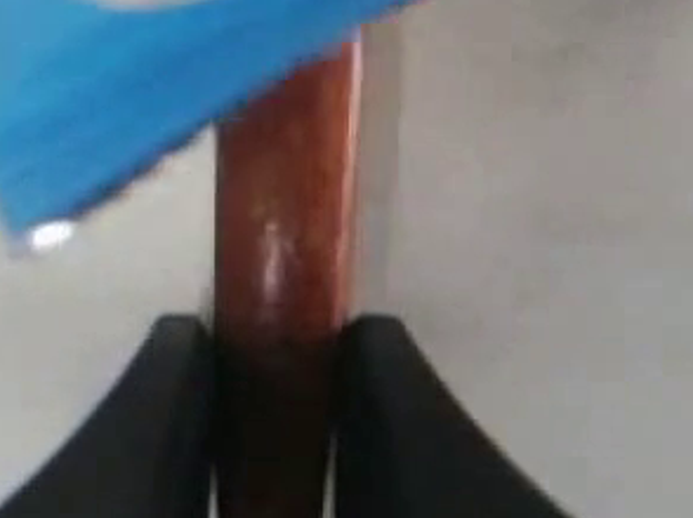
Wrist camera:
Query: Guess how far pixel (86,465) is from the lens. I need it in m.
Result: around 0.086 meters
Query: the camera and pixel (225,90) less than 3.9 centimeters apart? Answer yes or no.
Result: no
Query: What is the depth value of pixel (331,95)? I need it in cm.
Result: around 10.8 centimeters
